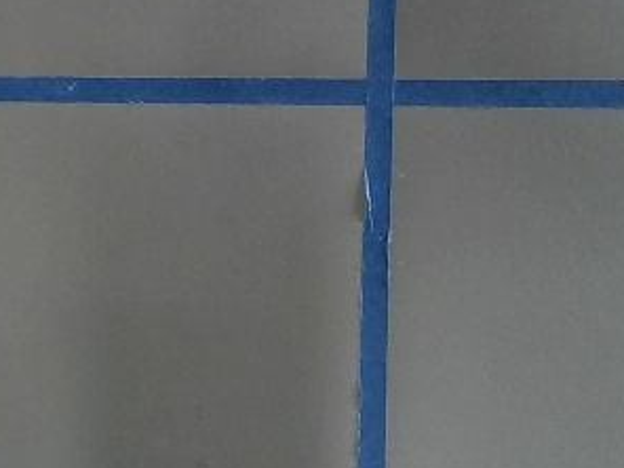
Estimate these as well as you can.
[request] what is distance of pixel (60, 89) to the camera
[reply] 14.5 inches
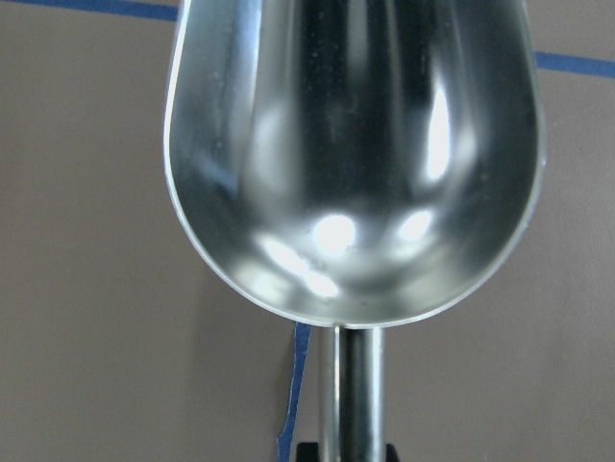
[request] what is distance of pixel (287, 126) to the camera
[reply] 6.1 inches
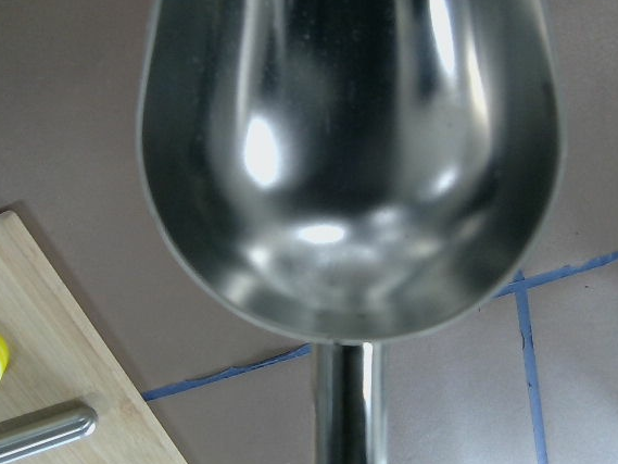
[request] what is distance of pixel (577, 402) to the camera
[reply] 19.3 inches
